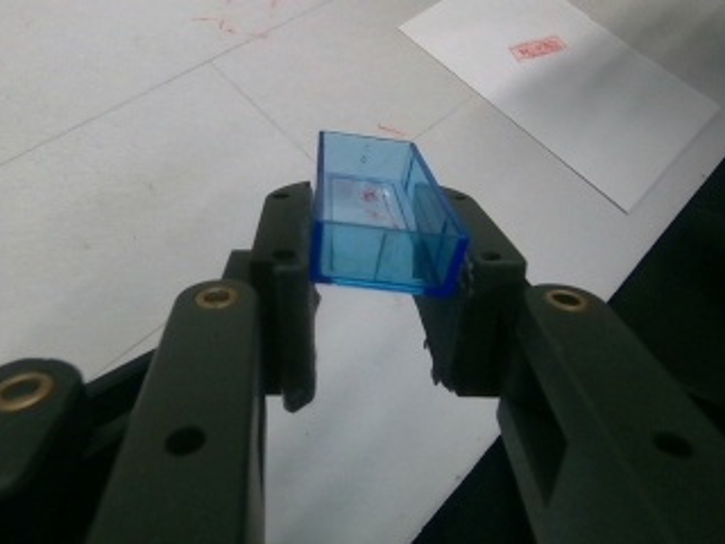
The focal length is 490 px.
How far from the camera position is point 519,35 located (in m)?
0.274

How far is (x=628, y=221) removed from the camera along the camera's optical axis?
9.08 inches

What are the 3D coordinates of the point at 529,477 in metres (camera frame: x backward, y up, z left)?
(-0.077, -0.032, -0.025)

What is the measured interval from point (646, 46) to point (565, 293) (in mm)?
276

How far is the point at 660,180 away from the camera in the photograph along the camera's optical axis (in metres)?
0.246

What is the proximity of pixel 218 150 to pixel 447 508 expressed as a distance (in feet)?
0.523

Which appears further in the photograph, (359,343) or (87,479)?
(359,343)

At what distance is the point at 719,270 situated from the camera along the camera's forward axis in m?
0.231

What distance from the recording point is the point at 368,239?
3.51 inches

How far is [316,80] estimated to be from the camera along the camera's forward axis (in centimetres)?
23.0

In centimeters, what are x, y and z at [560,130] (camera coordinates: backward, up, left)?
(-24.7, 7.0, -9.7)

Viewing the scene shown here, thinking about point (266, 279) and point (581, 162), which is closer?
point (266, 279)

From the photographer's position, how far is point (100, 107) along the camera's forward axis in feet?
0.650

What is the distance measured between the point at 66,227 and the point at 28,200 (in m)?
0.019

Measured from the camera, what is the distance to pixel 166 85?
0.691 ft

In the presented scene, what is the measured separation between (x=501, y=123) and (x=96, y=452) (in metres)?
0.228

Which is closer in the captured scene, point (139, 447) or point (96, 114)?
point (139, 447)
